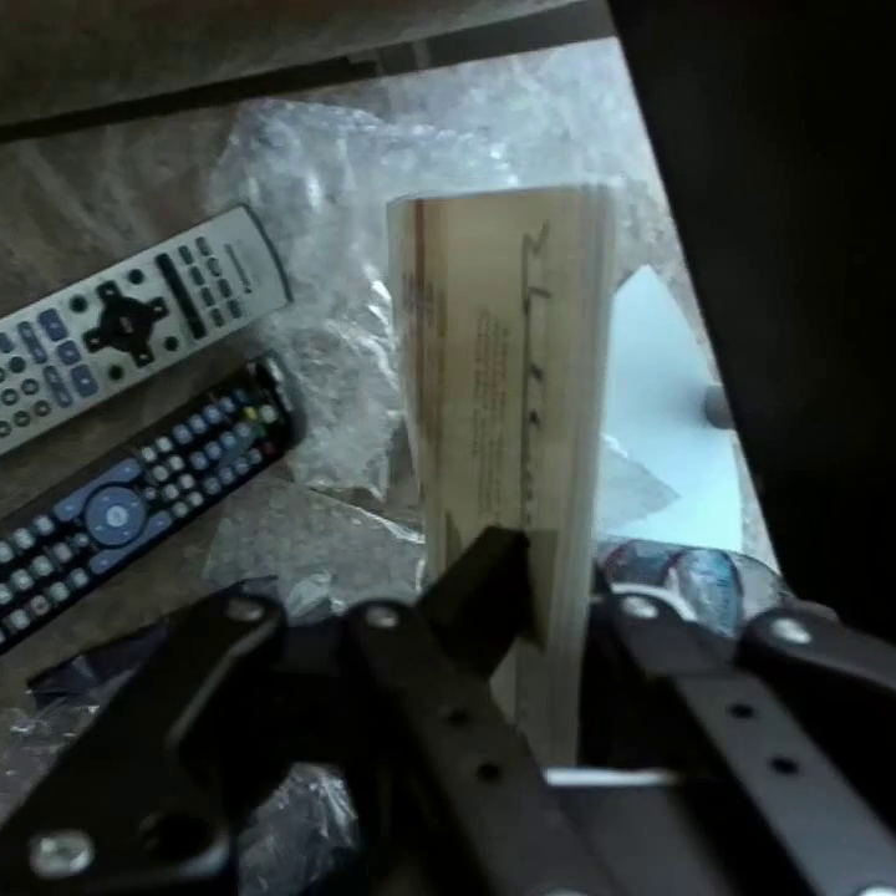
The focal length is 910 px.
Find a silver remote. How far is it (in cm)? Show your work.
Position in the image: (3, 383)
Edge pixels: (41, 299), (92, 406)
Span in the image = √((92 - 41)² + (406 - 299)²) = 119 px
Physical span ≈ 4.9 cm
Depth = focal length · physical span / span in the image = 910 · 4.9 / 119 = 37.5 cm
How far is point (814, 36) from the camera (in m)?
0.343
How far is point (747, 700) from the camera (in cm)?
9.8
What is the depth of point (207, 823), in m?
0.088
